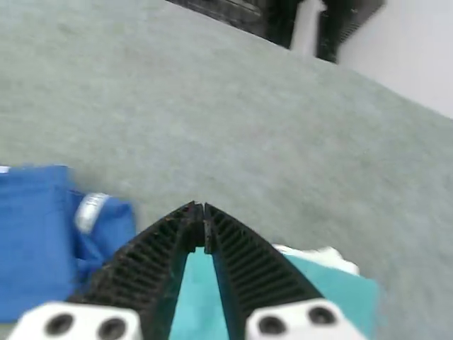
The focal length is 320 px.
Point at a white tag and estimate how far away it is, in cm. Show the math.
Pixel: (90, 207)
Edge pixels: (79, 230), (98, 193)
Size in pixels = √((98 − 79)² + (230 − 193)²) = 42 px
Real size ≈ 3.2 cm
Depth = focal length × real size / size in pixels = 320 × 3.2 / 42 = 24.4 cm
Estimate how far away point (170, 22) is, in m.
0.318
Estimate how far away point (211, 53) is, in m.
0.321
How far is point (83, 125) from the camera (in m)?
0.275
